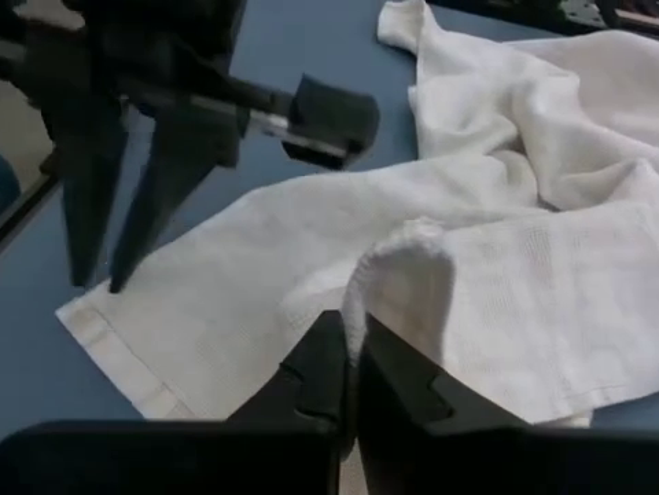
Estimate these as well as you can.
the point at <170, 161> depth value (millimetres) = 179
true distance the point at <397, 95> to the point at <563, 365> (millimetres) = 263
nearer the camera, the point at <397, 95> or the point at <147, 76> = point at <147, 76>
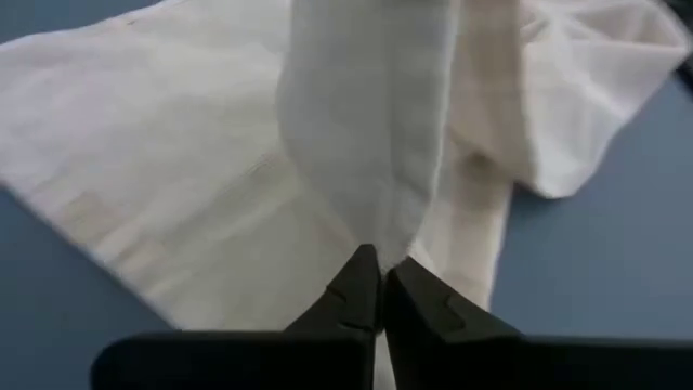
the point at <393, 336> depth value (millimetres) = 86
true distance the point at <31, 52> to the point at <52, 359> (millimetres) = 131
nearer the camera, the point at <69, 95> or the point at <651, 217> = point at <69, 95>
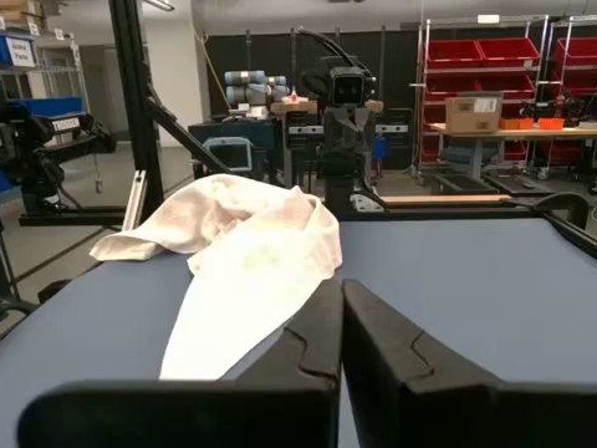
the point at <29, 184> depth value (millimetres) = 783
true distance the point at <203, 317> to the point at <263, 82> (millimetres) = 2213
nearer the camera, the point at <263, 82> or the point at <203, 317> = point at <203, 317>
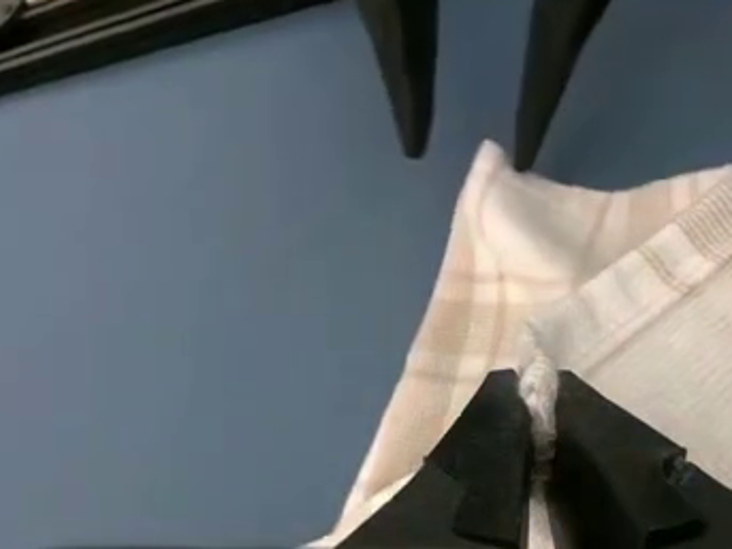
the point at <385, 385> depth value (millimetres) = 230
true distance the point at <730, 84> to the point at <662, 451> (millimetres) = 189
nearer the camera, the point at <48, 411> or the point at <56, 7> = point at <48, 411>
